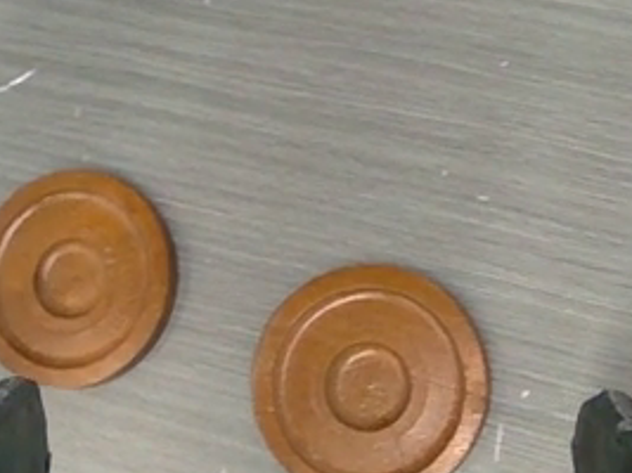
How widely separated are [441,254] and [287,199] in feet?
0.263

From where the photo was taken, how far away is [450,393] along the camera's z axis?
45.3 cm

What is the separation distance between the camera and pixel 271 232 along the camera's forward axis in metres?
0.498

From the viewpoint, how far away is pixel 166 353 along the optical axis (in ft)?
1.646

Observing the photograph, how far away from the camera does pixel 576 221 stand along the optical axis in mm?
461

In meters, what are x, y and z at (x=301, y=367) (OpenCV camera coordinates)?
(-0.006, 0.061, 0.475)

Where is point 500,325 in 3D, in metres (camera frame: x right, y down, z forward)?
(0.084, 0.041, 0.462)

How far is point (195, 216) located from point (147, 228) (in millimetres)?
24

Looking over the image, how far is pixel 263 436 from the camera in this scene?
47.6 centimetres

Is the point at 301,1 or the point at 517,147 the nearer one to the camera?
the point at 517,147

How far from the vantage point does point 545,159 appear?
0.469 meters

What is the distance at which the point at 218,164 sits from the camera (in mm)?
511

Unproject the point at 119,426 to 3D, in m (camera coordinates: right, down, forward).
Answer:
(-0.096, 0.094, 0.502)

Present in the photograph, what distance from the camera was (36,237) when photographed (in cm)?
52.2

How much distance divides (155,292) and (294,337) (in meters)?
0.074

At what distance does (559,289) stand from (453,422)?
0.250 ft

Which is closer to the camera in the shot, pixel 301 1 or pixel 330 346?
pixel 330 346

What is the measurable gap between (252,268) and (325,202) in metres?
0.048

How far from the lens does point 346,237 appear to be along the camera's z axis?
1.600ft

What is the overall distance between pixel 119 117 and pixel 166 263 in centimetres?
8.5
